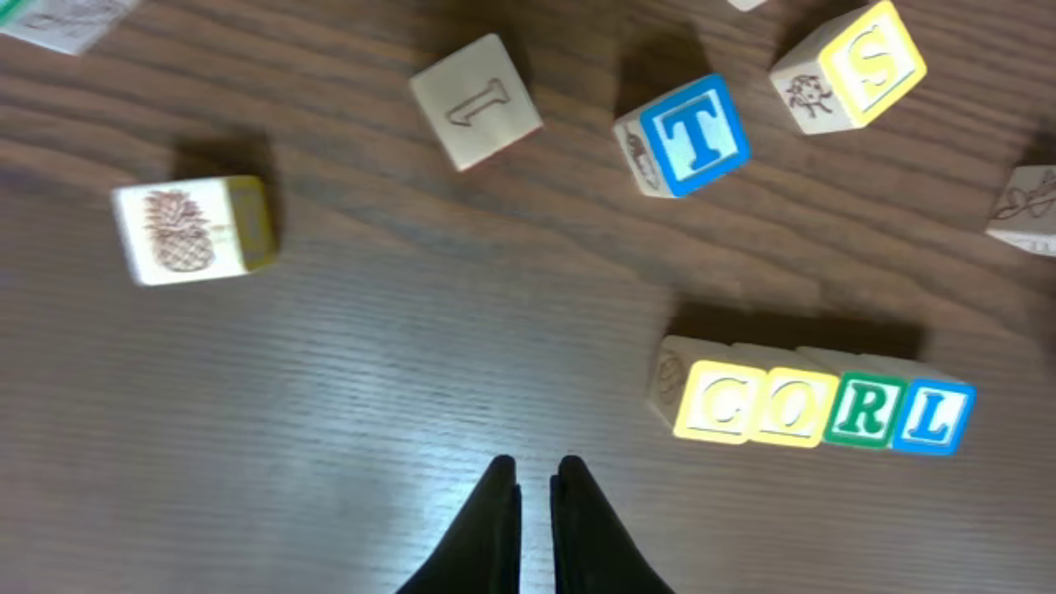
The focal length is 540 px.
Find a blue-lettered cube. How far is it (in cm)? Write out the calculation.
Position in the image: (680, 134)
Opposite edges: (662, 96), (706, 183)
Size in the image = √((706 - 662)² + (183 - 96)²) = 97 px
Actual size ≈ 3.1 cm
Distance = focal length × actual size / size in the image = 540 × 3.1 / 97 = 17.3 cm
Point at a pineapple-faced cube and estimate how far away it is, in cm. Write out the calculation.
Position in the image: (192, 223)
Opposite edges: (189, 180), (200, 278)
Size in the image = √((200 - 189)² + (278 - 180)²) = 99 px
Actual size ≈ 2.9 cm
Distance = focal length × actual size / size in the image = 540 × 2.9 / 99 = 15.8 cm
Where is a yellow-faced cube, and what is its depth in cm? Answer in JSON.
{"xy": [855, 66], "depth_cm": 17.4}
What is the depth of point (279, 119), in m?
0.18
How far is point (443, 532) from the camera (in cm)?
22.4
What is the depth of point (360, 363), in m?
0.20
